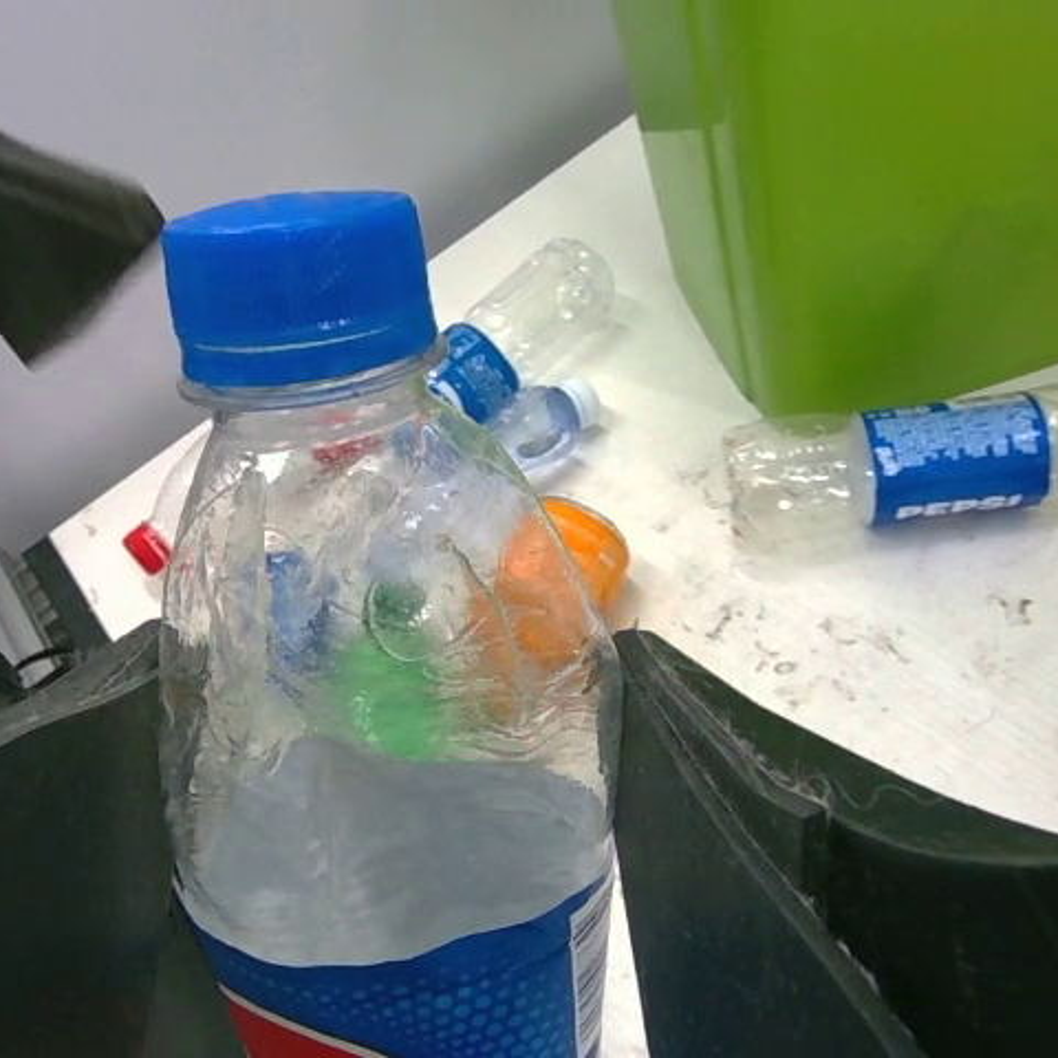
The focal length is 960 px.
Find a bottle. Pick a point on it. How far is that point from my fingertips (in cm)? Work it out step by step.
Where the fingertips would meet: at (396, 645), depth ≈ 14.9 cm
Bottle: at (386, 743), depth ≈ 10.8 cm
Forward = object depth - fingertip depth = 10.8 - 14.9 = -4.1 cm
Right of the fingertips ≈ 0.0 cm
Down from the fingertips ≈ 0.6 cm
Distance = √(forward² + right² + down²) = √((-4.1)² + 0.0² + 0.6²) = 4.1 cm
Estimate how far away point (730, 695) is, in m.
0.111
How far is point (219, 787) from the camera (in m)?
0.114
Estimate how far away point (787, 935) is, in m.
0.076
